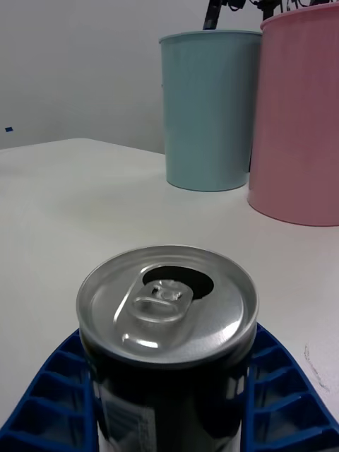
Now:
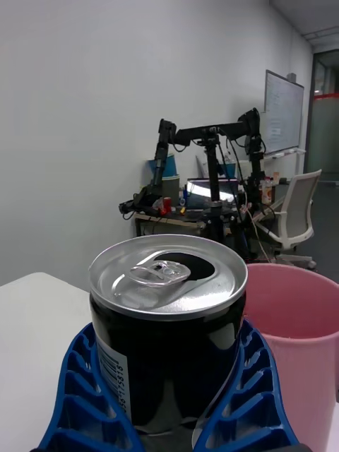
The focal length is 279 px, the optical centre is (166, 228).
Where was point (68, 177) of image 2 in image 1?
[111, 76]
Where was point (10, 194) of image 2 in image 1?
[55, 83]
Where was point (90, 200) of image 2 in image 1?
[130, 105]
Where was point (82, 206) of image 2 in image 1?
[122, 110]
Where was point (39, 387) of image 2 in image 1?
[81, 180]
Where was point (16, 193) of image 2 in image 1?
[60, 83]
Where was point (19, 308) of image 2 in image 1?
[63, 151]
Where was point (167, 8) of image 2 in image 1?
out of view
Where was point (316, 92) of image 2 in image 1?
out of view
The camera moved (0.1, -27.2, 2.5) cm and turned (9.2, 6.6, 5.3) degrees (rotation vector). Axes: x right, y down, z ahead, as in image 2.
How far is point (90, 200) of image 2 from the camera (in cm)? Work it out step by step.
In image 1: (130, 105)
Lens distortion: small
Corrected for the turn = (130, 105) rotated by (-9.2, -6.6, -5.3) degrees = (91, 158)
Shift in y = 158 − 200 = -42 px
Pixels from centre = 158 − 228 = -70 px
Depth = (focal length × move down − pixels from centre × move ahead) ÷ shift = (279 × (-27.2) − (-70) × 2.5) ÷ (-42) = (-7588.8 − (-175)) ÷ (-42) = -7413.8 ÷ (-42) = 176.5 cm
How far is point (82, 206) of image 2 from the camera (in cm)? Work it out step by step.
In image 1: (122, 110)
Lens distortion: small
Corrected for the turn = (122, 110) rotated by (-9.2, -6.6, -5.3) degrees = (83, 163)
Shift in y = 163 − 206 = -43 px
Pixels from centre = 163 − 228 = -65 px
Depth = (focal length × move down − pixels from centre × move ahead) ÷ shift = (279 × (-27.2) − (-65) × 2.5) ÷ (-43) = (-7588.8 − (-162.5)) ÷ (-43) = -7426.3 ÷ (-43) = 172.7 cm
